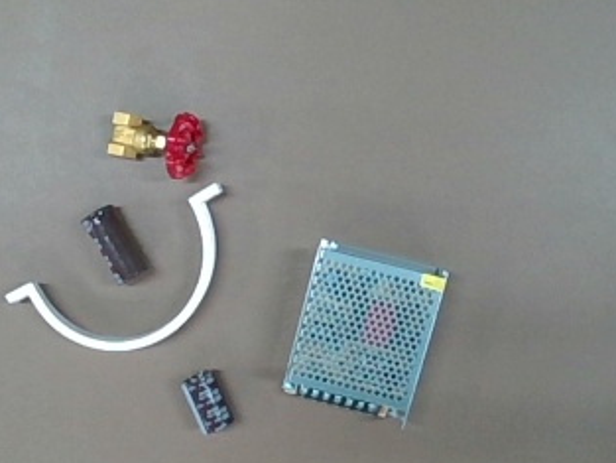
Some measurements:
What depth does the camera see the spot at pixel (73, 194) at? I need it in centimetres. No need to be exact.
about 62 cm
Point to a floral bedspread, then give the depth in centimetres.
no floral bedspread in this image
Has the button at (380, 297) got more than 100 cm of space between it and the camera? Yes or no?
can't see any button
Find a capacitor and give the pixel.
(113, 243)
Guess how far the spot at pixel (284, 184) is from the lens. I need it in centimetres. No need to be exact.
about 63 cm
